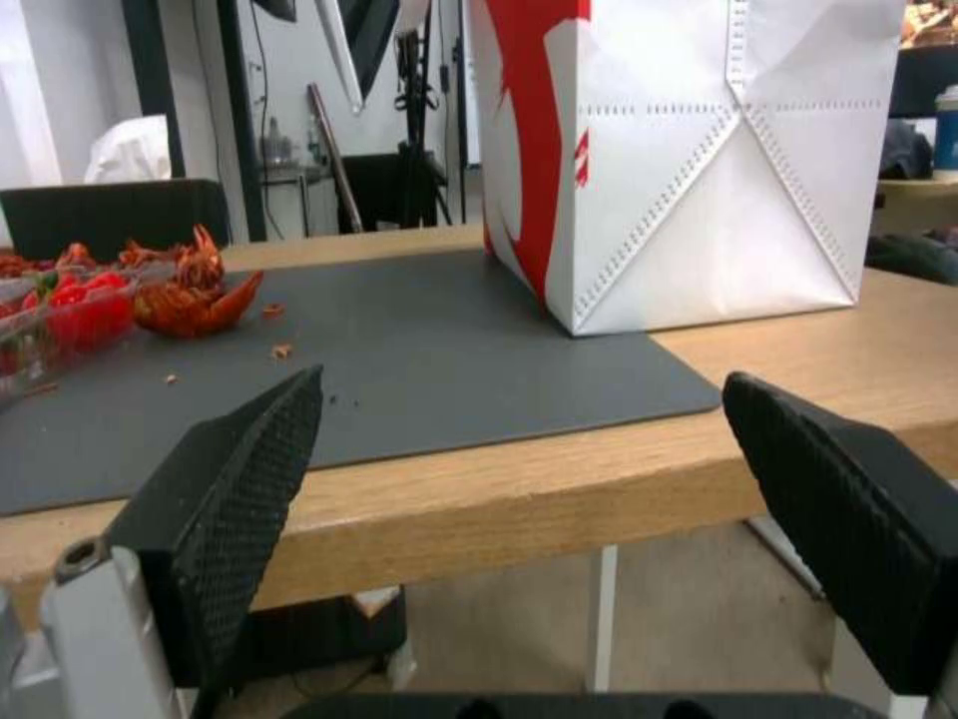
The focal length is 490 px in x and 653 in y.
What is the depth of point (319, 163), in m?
2.48
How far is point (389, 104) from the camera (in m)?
2.67
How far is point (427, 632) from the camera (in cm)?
117.2
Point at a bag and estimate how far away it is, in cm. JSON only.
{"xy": [699, 151], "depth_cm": 27.4}
